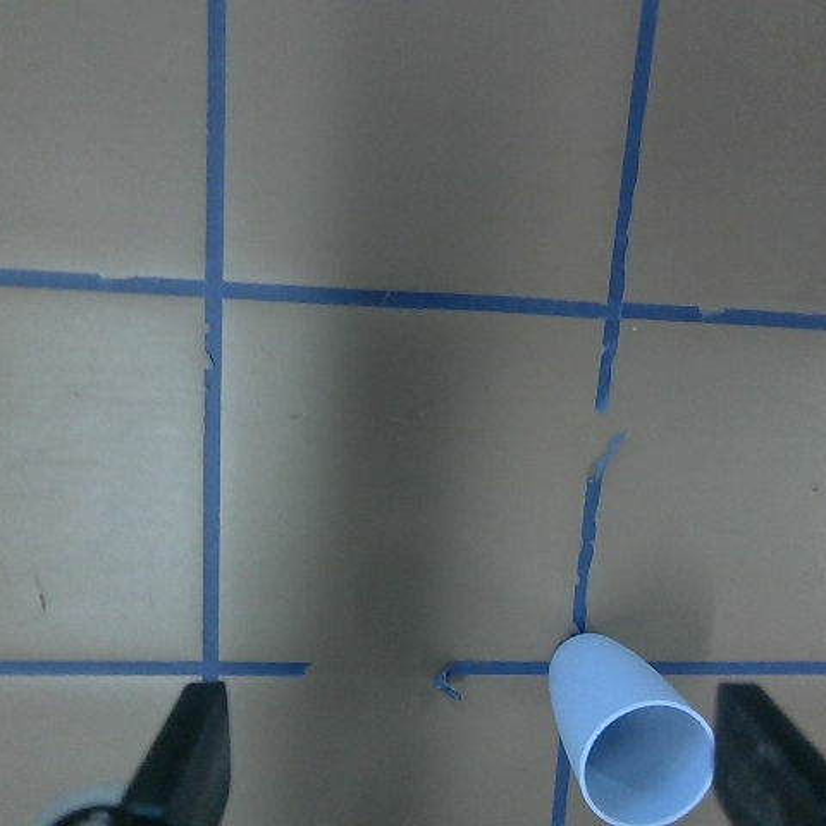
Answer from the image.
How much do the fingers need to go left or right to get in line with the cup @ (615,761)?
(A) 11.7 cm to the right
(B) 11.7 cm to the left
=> (A) 11.7 cm to the right
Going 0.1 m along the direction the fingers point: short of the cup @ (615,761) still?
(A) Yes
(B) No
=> (A) Yes
